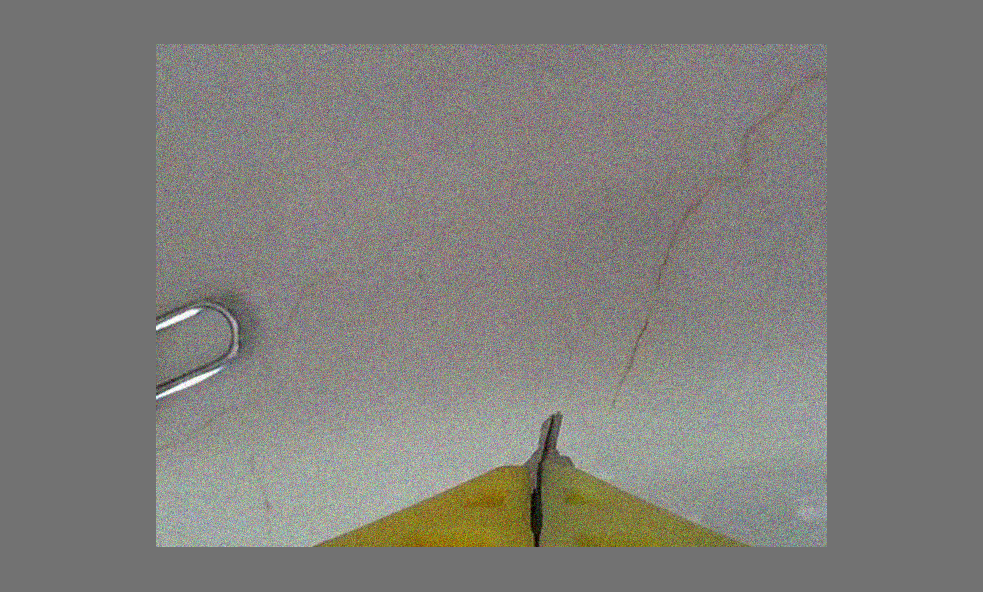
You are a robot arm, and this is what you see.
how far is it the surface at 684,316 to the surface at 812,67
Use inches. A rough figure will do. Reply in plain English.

The vector from the surface at 684,316 to the surface at 812,67 has a length of 3 inches.

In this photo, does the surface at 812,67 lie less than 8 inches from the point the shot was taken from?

yep

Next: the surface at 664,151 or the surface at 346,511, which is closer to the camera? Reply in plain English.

Of the surface at 664,151 and the surface at 346,511, nearest the camera position is the surface at 664,151.

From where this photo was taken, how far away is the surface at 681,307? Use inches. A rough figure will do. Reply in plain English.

Seen from the camera, the surface at 681,307 lies at a depth of 7 inches.

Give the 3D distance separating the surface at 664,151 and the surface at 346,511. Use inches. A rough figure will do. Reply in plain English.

A straight line from the surface at 664,151 to the surface at 346,511 would be 6 inches long.

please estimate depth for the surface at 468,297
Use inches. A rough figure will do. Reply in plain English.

The surface at 468,297 sits 7 inches from the camera.

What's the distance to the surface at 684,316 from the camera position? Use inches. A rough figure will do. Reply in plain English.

The surface at 684,316 lies at roughly 7 inches from the camera.

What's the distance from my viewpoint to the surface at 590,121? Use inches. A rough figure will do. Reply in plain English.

The z-distance from the camera to the surface at 590,121 is 7 inches.

